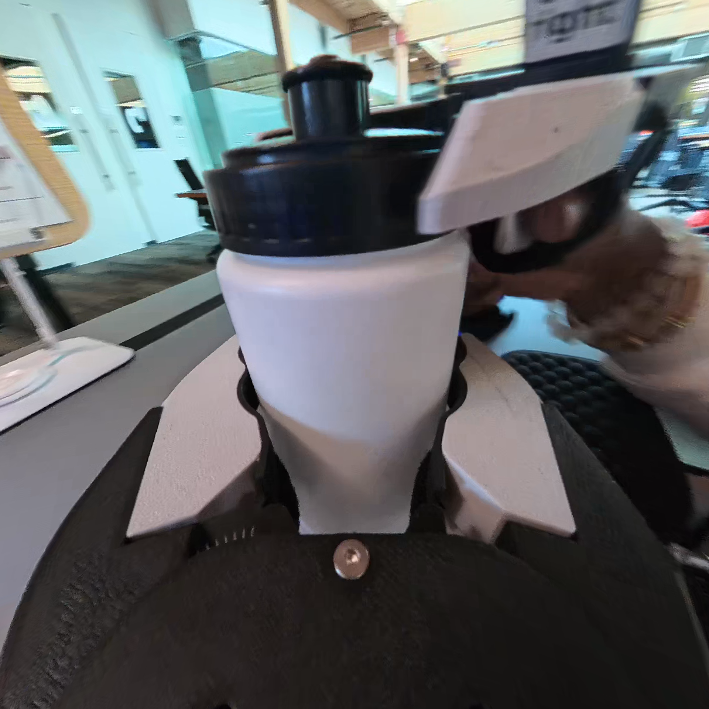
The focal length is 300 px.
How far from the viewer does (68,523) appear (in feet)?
0.19

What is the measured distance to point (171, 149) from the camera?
443.6cm

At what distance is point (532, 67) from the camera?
138 millimetres

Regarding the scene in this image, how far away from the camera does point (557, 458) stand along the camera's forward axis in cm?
7.0

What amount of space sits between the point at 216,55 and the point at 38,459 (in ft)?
20.30

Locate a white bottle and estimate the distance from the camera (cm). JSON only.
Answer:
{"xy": [345, 345], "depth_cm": 6.7}

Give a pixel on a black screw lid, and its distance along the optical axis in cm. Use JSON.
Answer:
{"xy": [307, 207], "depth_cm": 5.5}

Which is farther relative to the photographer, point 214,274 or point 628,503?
point 214,274

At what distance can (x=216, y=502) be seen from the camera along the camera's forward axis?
6.2cm

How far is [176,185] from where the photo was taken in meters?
4.59

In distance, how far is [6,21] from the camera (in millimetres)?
2893

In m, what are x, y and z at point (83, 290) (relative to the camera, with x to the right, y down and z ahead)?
(-2.654, -0.631, 2.911)

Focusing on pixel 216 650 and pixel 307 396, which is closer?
pixel 216 650

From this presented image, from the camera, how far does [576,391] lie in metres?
0.26

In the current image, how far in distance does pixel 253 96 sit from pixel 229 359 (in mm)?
6501

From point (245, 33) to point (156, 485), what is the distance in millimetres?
6802

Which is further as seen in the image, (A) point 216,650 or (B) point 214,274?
(B) point 214,274

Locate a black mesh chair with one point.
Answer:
(575, 391)

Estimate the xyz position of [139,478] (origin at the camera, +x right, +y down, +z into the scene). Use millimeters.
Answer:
(-48, 28, 67)

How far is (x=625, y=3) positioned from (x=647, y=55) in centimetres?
743.9
